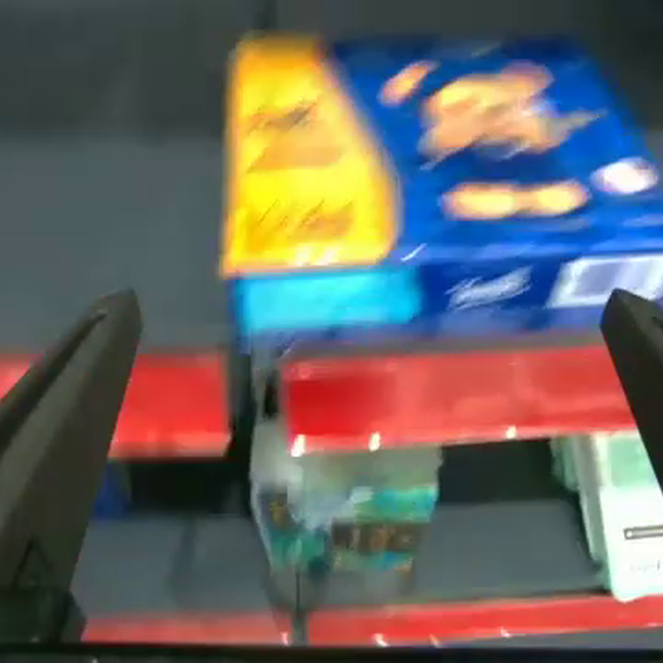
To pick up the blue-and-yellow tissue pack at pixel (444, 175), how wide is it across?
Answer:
15.4 centimeters
